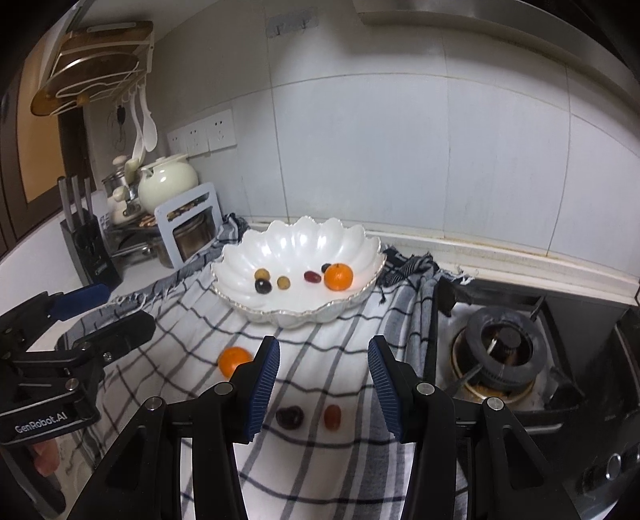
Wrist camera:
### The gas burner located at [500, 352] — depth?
That's 223 mm.

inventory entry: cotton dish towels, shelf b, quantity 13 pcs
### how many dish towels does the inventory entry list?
13 pcs

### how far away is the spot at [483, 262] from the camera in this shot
Maybe 423 mm.

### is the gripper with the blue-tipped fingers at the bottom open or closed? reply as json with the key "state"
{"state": "open"}

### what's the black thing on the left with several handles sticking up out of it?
a knife block

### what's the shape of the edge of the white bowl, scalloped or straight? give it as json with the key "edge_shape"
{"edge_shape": "scalloped"}

